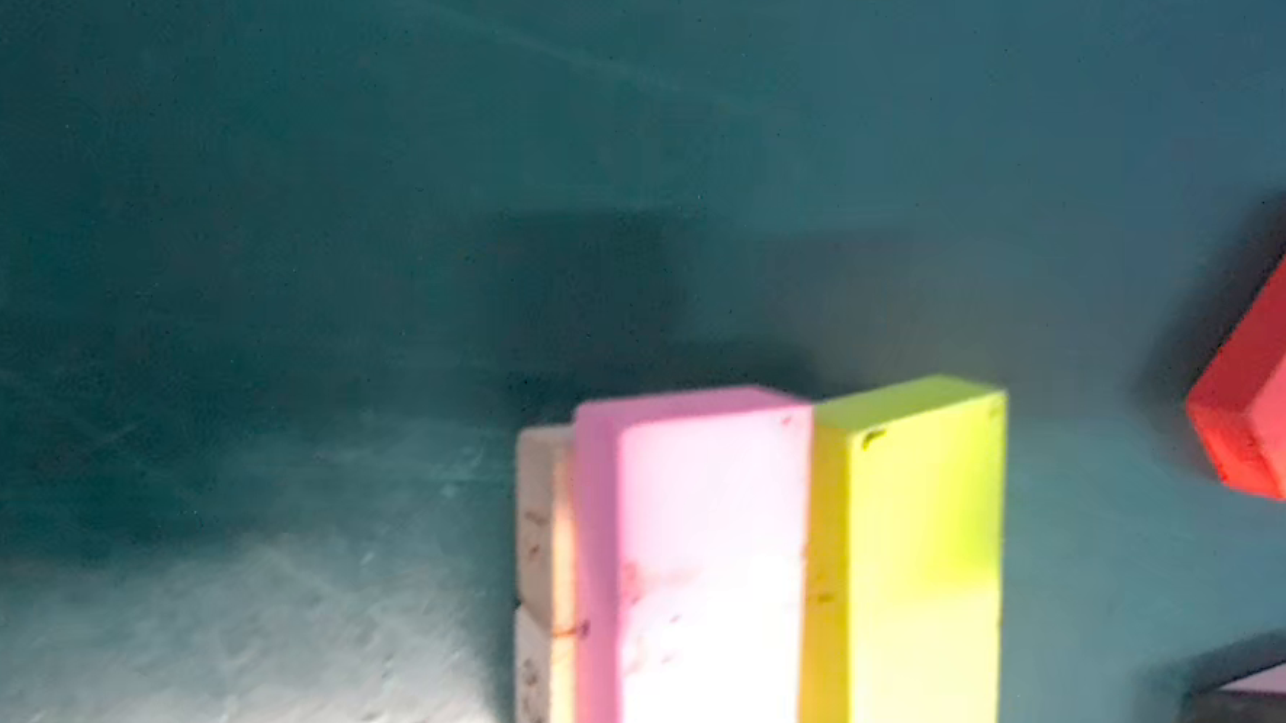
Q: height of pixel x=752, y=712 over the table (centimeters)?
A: 2.9 cm
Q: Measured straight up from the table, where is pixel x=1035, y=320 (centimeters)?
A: 0.0 cm
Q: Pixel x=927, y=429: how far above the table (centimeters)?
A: 2.8 cm
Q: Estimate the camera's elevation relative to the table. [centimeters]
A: 13.2 cm
